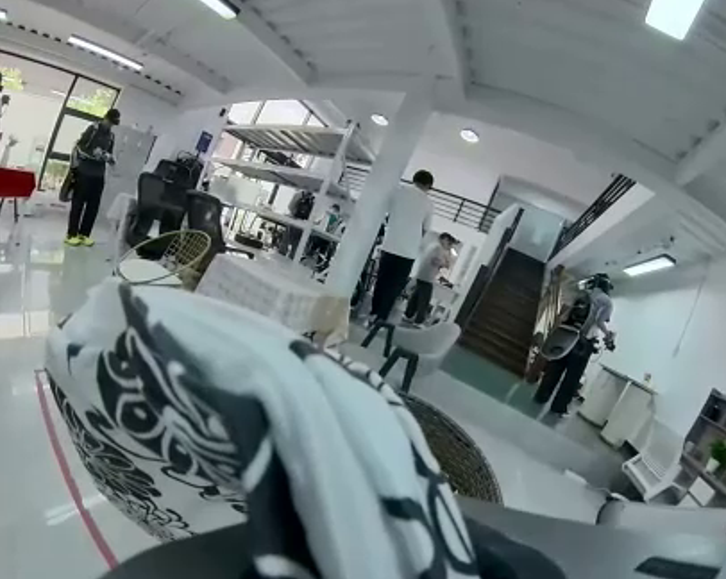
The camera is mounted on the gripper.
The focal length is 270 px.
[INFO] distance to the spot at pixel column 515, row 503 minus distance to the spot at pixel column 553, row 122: -0.78 m
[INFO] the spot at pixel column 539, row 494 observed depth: 1.21 m
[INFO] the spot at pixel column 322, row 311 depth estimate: 1.49 m
